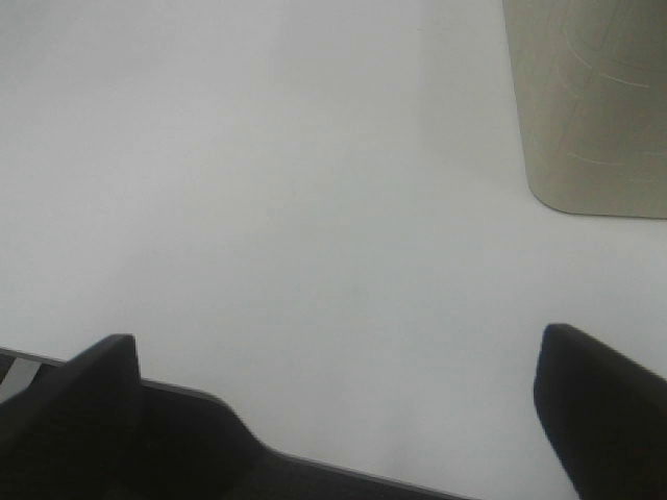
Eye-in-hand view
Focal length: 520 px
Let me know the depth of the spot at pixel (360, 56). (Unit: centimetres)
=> about 52.3cm
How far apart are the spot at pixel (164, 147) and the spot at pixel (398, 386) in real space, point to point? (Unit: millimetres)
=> about 283mm
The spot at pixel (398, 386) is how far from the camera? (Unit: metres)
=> about 0.333m
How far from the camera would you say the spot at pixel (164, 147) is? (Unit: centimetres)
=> about 45.4cm
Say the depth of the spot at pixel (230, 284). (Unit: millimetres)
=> about 376mm
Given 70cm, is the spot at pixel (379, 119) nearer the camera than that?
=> yep
